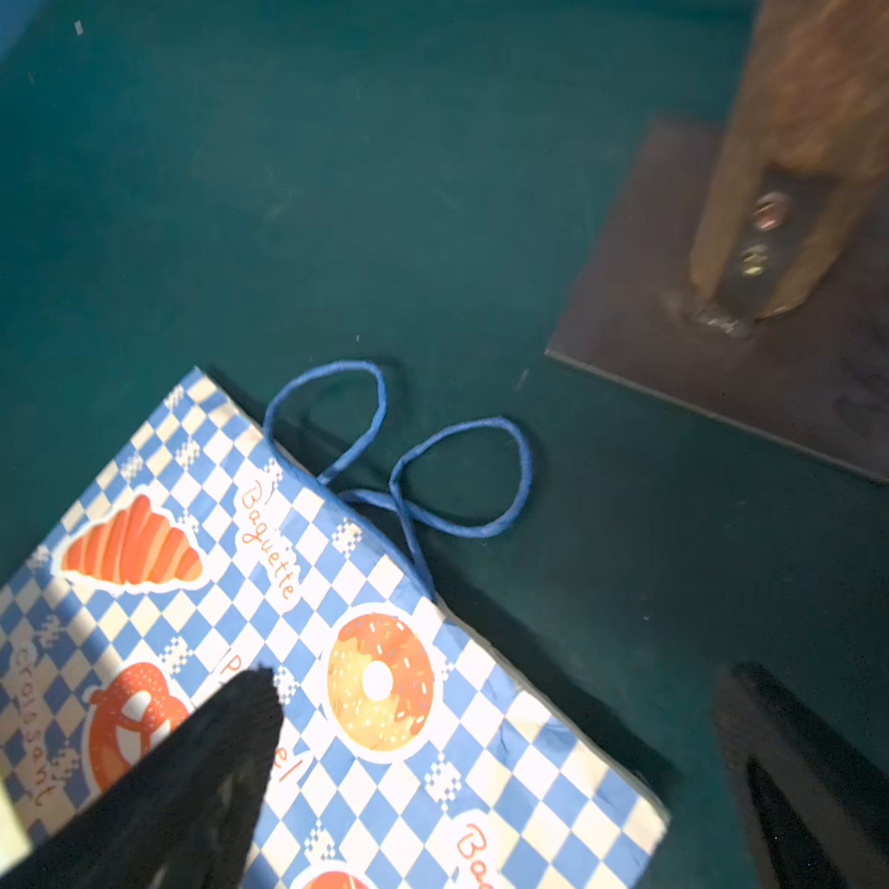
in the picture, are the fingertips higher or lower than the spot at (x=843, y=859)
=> higher
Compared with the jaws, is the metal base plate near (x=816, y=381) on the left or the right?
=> right
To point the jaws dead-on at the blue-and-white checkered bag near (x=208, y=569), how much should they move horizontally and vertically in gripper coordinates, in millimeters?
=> left 125 mm, down 66 mm
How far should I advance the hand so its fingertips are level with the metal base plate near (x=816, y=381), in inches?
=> around 5.1 in
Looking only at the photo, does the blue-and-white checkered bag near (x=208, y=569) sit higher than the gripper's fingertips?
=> yes
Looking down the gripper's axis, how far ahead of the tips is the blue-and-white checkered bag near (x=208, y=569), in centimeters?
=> around 10.5 cm
